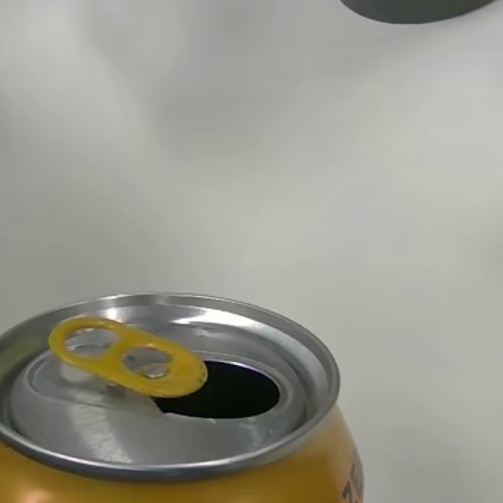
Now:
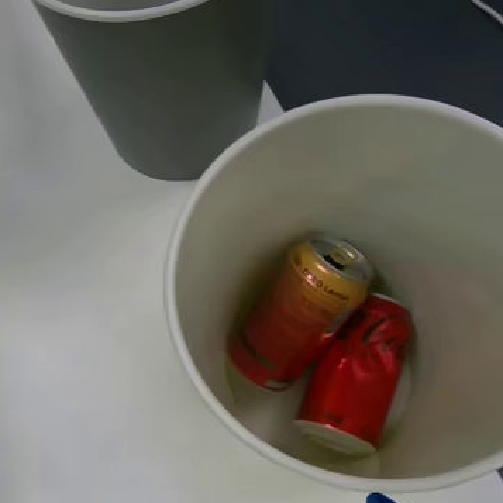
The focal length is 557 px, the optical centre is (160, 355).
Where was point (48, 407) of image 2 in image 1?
[296, 301]
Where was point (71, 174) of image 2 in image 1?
[290, 48]
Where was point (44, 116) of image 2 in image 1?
[248, 1]
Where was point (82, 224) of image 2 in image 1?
[313, 95]
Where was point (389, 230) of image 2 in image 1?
out of view
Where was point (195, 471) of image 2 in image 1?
out of view
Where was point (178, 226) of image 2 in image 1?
out of view
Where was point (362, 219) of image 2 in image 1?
out of view
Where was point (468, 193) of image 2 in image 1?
out of view
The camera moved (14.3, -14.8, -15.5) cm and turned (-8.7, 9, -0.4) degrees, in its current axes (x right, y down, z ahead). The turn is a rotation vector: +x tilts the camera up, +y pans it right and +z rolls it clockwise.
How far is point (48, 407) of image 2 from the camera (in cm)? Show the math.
Same point in image 1: (296, 301)
Lens distortion: small
With the camera's turn undone = (296, 301) rotated by (8.7, -9, 0.4) degrees = (209, 217)
Disparity in y = 217 − 407 = -190 px
Pixels from centre = 217 − 355 = -138 px
Depth = (focal length × move down − pixels from centre × move ahead) ÷ disparity = (557 × (-14.8) − (-138) × (-15.5)) ÷ (-190) = (-8243.6 − 2139) ÷ (-190) = -10382.6 ÷ (-190) = 54.6 cm
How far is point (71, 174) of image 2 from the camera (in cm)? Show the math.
Same point in image 1: (290, 48)
Lens distortion: small
With the camera's turn undone = (290, 48) rotated by (8.7, -9, 0.4) degrees = (211, -63)
Disparity in y = -63 − 174 = -237 px
Pixels from centre = -63 − 355 = -418 px
Depth = (focal length × move down − pixels from centre × move ahead) ÷ disparity = (557 × (-14.8) − (-418) × (-15.5)) ÷ (-237) = (-8243.6 − 6479) ÷ (-237) = -14722.6 ÷ (-237) = 62.1 cm
